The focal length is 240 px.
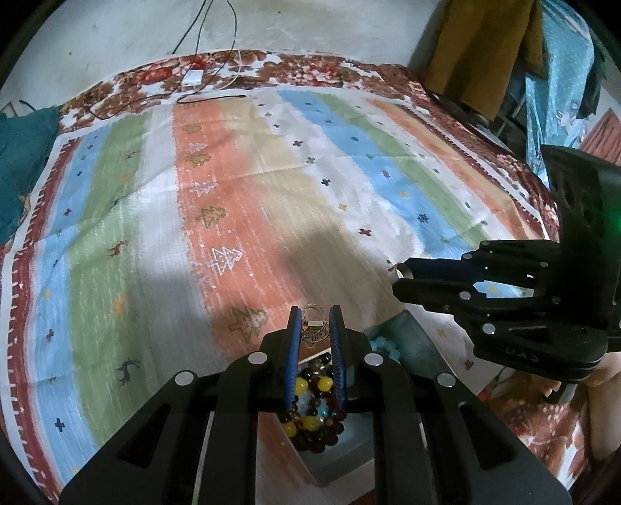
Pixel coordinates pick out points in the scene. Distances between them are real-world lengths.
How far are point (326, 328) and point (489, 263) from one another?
12.0 cm

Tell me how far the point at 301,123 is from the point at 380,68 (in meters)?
0.830

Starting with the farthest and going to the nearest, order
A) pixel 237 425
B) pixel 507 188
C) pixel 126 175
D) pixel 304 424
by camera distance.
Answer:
pixel 507 188 → pixel 126 175 → pixel 304 424 → pixel 237 425

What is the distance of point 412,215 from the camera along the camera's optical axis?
384 mm

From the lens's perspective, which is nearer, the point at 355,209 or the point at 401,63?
the point at 355,209

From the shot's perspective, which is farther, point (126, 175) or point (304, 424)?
point (126, 175)

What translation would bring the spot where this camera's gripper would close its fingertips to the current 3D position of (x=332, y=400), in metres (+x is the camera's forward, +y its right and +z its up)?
(0.062, 0.017, -0.099)

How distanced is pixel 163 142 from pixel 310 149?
298mm

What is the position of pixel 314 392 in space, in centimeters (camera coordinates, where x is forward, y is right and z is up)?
(19.4, -0.1, -12.4)

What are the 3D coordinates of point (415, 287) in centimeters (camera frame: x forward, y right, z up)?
(13.9, 6.3, -1.9)

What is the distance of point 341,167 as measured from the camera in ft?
1.329

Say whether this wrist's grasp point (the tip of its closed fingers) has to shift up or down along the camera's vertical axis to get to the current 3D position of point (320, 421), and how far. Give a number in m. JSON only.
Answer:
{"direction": "down", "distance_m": 0.113}

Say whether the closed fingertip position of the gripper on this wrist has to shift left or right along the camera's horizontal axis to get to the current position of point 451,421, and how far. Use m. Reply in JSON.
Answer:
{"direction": "right", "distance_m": 0.038}

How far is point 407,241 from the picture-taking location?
334 millimetres

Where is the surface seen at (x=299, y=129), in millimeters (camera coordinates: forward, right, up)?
(466, -33, 276)

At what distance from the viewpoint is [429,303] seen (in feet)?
0.428

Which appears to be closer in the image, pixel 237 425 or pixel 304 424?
pixel 237 425

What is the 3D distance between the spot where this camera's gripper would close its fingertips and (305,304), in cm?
12.4

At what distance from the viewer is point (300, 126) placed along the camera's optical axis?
1.562 ft

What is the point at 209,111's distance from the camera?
454 mm

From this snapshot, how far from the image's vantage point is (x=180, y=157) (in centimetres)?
34.8

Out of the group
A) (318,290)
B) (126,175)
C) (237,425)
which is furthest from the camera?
(126,175)

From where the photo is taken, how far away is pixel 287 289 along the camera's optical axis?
0.850ft

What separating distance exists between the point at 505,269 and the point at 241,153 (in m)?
0.412

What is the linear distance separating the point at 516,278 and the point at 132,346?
1.105ft

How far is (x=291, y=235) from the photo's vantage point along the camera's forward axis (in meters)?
0.302

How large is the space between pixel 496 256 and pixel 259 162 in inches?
14.40
